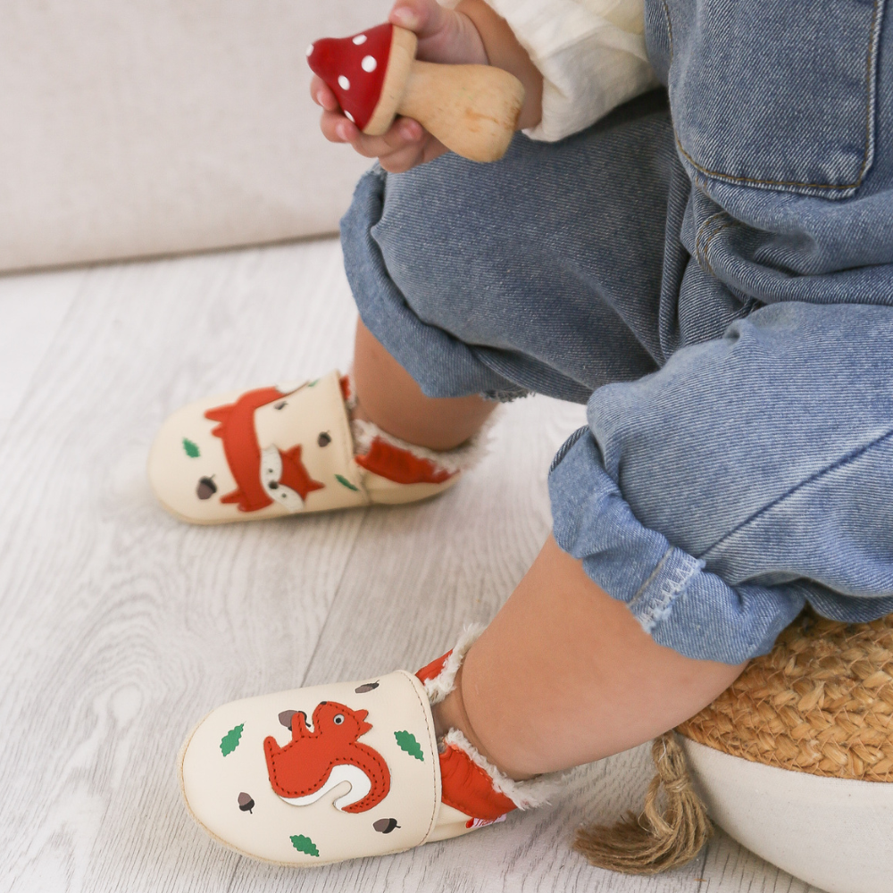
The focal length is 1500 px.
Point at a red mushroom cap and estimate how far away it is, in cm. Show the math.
Pixel: (354, 69)
Edges: (354, 34), (354, 122)
Size in the image = 122 - 34 = 88 px
Real size ≈ 2.7 cm
Depth = focal length × real size / size in the image = 1500 × 2.7 / 88 = 46.0 cm
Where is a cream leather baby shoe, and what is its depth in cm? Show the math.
Pixel: (343, 770)
Edges: (179, 778), (552, 780)
Size in the image = √((552 - 179)² + (780 - 778)²) = 373 px
Real size ≈ 13.1 cm
Depth = focal length × real size / size in the image = 1500 × 13.1 / 373 = 52.7 cm
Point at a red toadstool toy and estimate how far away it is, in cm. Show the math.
Pixel: (420, 90)
Edges: (307, 51), (514, 124)
Size in the image = √((514 - 307)² + (124 - 51)²) = 219 px
Real size ≈ 6.9 cm
Depth = focal length × real size / size in the image = 1500 × 6.9 / 219 = 47.3 cm
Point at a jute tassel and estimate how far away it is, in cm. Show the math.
Pixel: (655, 822)
Edges: (613, 871), (689, 776)
Size in the image = √((689 - 613)² + (871 - 776)²) = 122 px
Real size ≈ 4.2 cm
Depth = focal length × real size / size in the image = 1500 × 4.2 / 122 = 51.6 cm
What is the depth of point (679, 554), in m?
0.45
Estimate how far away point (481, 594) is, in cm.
64.6
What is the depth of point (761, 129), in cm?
46.2
